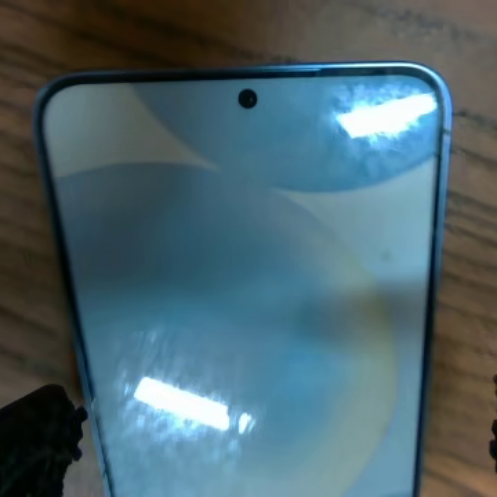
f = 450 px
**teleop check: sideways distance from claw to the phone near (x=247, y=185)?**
7mm to the left

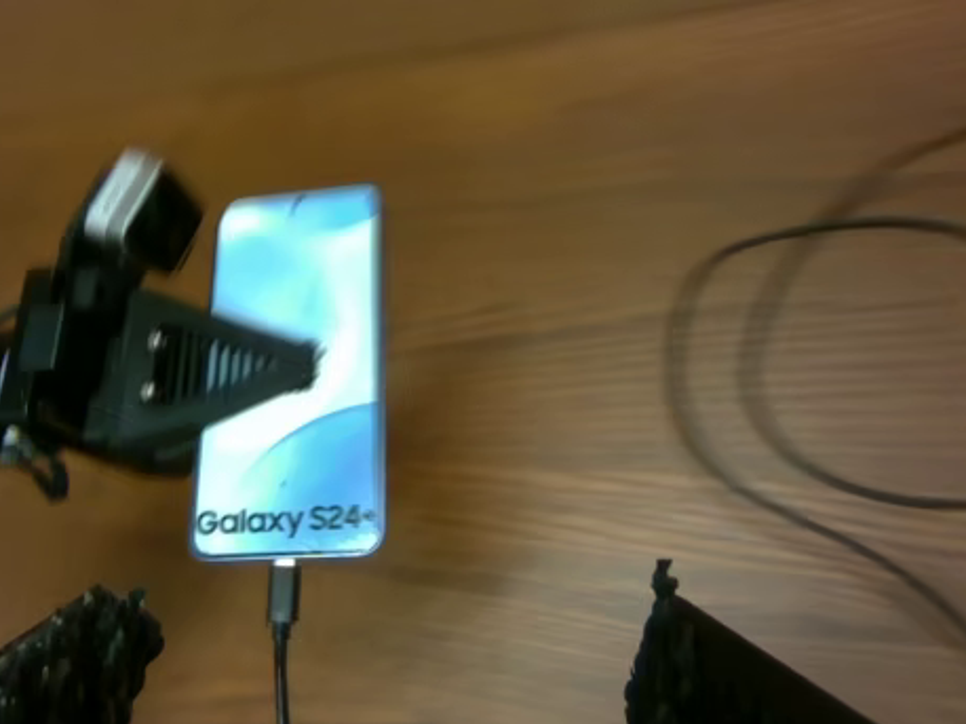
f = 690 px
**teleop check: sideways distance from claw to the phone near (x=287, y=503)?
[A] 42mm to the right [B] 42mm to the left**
B

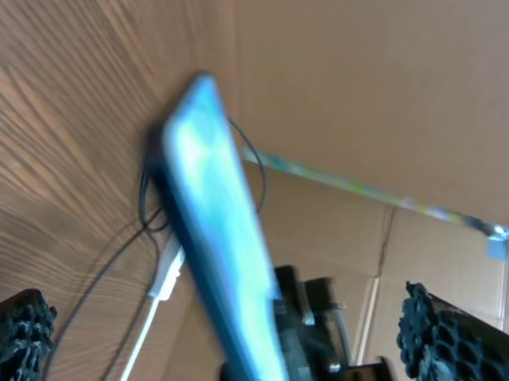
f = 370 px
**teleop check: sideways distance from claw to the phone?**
7mm to the left

